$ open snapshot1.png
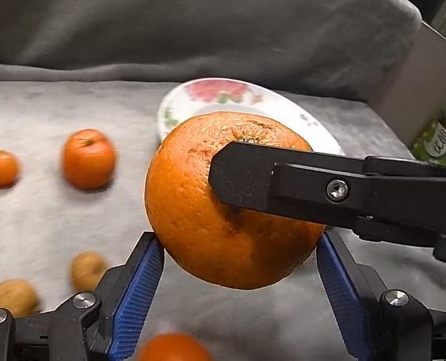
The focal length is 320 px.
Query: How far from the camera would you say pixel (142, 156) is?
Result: about 24.9 centimeters
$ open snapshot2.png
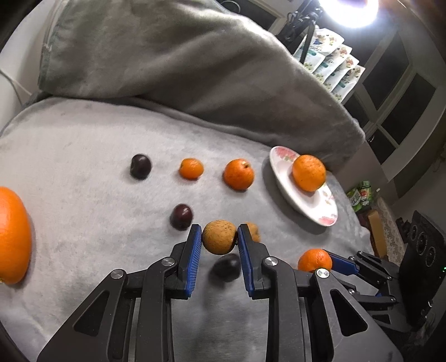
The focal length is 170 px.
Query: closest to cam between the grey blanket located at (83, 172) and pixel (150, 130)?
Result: the grey blanket located at (83, 172)
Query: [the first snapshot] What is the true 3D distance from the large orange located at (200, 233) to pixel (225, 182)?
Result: about 2.0 centimeters
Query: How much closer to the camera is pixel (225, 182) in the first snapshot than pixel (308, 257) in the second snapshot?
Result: 5.3 centimeters
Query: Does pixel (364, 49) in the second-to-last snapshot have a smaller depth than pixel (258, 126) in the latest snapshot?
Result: no
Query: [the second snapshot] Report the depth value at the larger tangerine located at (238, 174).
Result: about 21.2 centimeters
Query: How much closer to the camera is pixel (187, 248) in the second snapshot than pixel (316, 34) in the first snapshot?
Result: 27.5 centimeters
